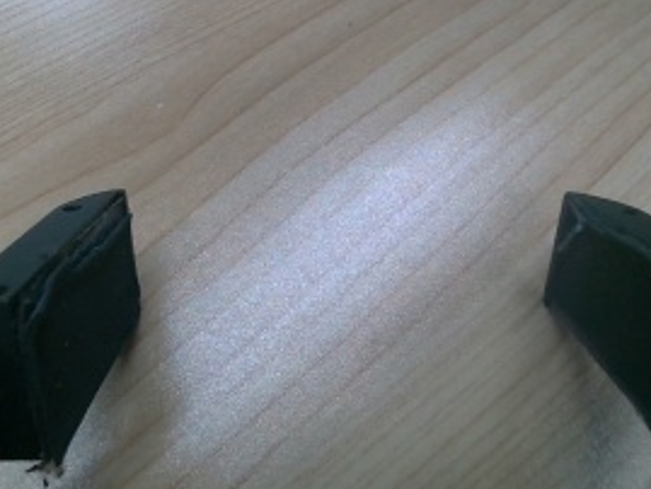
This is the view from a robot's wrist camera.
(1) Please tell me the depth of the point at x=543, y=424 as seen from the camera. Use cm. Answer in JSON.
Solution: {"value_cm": 9.8}
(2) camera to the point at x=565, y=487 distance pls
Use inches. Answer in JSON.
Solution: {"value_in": 3.7}
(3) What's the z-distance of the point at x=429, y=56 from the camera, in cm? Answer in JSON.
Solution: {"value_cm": 13.0}
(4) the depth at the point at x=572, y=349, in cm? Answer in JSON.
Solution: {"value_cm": 10.4}
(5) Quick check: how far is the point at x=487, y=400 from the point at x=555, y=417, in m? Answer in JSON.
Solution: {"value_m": 0.013}
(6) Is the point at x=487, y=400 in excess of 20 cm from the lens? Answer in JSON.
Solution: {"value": false}
